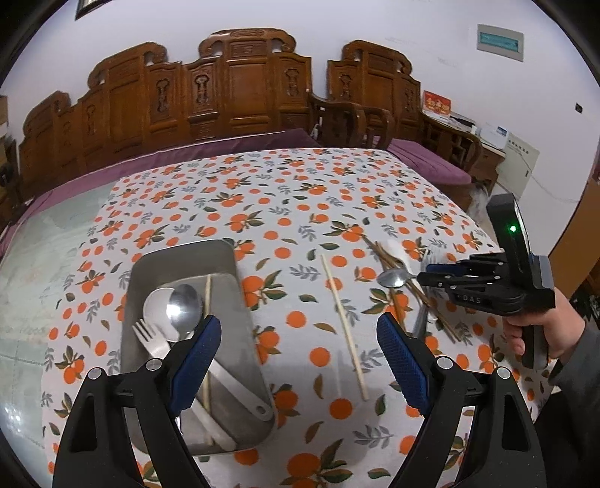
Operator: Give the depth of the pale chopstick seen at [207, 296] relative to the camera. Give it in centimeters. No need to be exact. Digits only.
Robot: 25
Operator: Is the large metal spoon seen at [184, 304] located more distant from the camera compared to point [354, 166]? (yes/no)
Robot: No.
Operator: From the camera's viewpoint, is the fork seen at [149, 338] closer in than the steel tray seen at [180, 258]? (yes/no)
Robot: Yes.
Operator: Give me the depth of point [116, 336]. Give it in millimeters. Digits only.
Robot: 196
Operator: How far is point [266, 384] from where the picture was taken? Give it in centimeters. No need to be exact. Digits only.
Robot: 19
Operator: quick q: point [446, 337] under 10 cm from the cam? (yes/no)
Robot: No.
